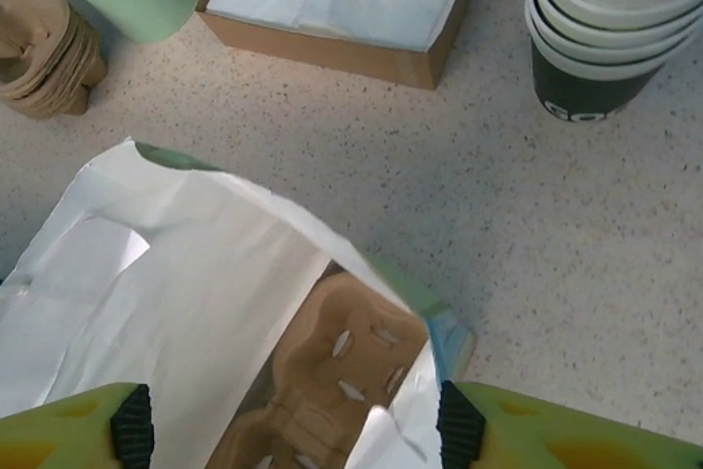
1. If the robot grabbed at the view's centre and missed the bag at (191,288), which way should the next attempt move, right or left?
left
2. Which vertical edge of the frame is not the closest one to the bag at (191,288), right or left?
right
